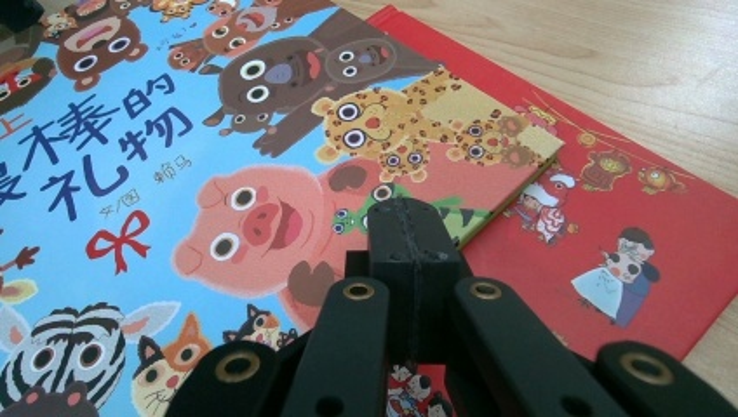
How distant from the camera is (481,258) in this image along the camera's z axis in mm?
120

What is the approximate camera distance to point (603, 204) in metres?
0.123

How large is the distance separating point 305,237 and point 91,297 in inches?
2.93

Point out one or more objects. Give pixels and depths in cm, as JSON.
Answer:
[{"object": "blue book", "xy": [174, 174], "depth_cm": 14.7}, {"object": "red book", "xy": [627, 216], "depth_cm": 11.9}]

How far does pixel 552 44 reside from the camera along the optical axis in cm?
17.6

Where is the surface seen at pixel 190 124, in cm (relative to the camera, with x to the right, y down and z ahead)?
(-7.5, -3.5, 15.9)

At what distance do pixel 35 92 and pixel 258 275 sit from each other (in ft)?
0.539

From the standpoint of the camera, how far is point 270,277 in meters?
0.120

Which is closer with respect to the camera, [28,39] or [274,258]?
[274,258]

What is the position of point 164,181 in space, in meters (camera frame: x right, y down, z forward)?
(-0.079, -0.010, 0.146)

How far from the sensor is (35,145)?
0.549 feet

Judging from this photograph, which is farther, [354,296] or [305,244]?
[305,244]

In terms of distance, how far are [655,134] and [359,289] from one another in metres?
0.141

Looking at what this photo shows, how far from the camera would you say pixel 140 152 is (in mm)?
155

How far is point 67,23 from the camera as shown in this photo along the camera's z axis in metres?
0.214

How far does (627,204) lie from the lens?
12.1cm

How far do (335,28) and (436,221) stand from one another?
0.421 feet

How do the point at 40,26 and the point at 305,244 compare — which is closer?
the point at 305,244
